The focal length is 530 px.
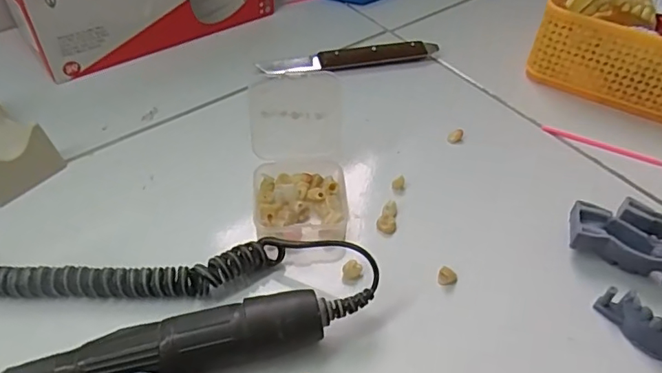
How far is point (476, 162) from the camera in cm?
36.3

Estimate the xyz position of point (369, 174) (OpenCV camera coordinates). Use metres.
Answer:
(0.025, -0.008, 0.344)

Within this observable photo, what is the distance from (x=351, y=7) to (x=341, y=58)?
103mm

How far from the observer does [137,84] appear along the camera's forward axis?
1.360 ft

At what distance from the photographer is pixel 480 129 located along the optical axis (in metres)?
0.386

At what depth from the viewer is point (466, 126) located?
38.8 cm

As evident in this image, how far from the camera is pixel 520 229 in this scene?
322 millimetres

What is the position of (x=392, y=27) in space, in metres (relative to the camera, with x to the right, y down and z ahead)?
(0.057, -0.146, 0.488)

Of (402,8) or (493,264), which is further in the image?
(402,8)

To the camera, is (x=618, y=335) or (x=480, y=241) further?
(x=480, y=241)

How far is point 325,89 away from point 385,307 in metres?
0.183

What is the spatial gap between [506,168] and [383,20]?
0.207 meters

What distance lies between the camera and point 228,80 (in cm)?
42.1

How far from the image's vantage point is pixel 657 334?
263 mm

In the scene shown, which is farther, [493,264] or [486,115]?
[486,115]

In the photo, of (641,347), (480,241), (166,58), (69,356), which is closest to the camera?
(69,356)

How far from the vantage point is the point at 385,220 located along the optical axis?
319mm

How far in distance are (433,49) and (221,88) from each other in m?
0.178

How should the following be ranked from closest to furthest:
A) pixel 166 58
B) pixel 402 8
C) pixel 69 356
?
pixel 69 356 → pixel 166 58 → pixel 402 8

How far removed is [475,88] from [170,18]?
249mm

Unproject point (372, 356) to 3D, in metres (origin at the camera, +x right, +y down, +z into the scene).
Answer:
(0.021, 0.086, 0.266)

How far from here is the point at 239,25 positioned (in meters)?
0.469

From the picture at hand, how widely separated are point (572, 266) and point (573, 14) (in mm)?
189
